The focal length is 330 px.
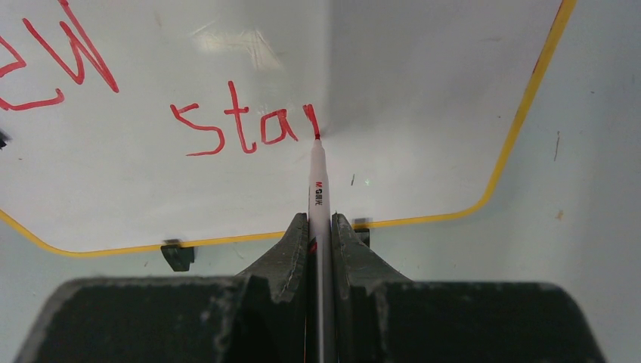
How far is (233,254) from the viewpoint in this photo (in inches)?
11.19

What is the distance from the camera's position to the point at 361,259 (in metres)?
0.09

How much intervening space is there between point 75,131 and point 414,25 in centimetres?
18.9

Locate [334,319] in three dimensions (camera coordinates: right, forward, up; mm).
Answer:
(3, 95, -40)

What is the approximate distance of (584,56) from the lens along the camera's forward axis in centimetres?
26.9

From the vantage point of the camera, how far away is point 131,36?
14.7 cm

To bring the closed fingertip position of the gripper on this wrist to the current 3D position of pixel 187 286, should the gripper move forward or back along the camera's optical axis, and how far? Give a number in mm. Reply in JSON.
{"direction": "back", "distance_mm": 115}

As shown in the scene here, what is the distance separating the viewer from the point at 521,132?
0.27 m

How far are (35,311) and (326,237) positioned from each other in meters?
0.33

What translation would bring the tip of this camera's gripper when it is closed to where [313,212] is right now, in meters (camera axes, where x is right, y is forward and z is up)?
(-0.004, -0.011, 0.005)

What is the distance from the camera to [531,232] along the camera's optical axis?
27.1 centimetres

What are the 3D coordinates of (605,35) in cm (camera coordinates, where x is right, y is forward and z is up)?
(23.4, 26.8, 12.3)

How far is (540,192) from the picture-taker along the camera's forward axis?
271 mm

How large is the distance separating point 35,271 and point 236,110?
275 millimetres

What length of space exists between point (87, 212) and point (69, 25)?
0.435 feet

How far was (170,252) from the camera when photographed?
0.26 metres

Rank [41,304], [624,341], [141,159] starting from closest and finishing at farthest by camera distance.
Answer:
1. [141,159]
2. [624,341]
3. [41,304]

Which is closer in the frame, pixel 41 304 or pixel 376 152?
pixel 376 152

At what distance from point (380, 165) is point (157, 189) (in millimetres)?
149

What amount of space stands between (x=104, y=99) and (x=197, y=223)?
0.11 m

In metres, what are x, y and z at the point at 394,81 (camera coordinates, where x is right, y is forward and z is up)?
(0.038, 0.173, 0.054)

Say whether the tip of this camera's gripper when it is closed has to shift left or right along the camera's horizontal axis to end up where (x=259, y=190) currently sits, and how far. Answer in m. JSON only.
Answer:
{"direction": "left", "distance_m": 0.043}

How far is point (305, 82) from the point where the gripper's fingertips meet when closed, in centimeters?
7.3

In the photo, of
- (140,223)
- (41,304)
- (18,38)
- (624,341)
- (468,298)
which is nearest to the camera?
(468,298)

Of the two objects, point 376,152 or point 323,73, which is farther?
point 376,152

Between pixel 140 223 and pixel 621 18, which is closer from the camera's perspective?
pixel 140 223

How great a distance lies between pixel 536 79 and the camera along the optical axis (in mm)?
177
